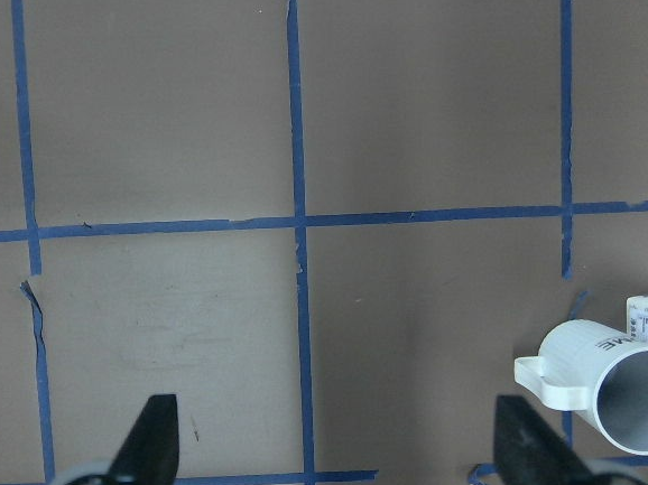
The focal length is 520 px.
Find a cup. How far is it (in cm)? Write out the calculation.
Pixel: (589, 367)
Edge pixels: (577, 413), (623, 334)
Apparent size = sqrt((623 - 577)^2 + (413 - 334)^2) = 91 px
Physical size: about 7.4 cm
Distance = focal length * physical size / apparent size = 520 * 7.4 / 91 = 42.3 cm
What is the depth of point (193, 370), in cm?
47.7
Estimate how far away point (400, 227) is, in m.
0.47
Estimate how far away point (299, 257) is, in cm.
47.1
